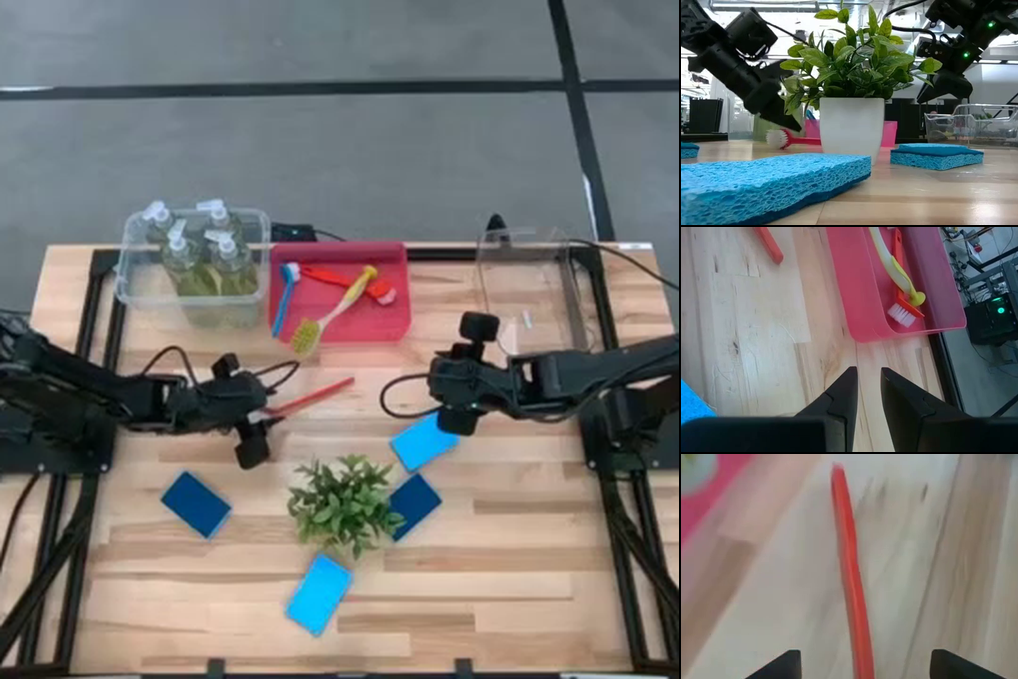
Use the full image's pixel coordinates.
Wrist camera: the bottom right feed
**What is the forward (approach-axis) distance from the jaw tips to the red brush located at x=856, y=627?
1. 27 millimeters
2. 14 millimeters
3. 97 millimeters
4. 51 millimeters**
4. 51 millimeters

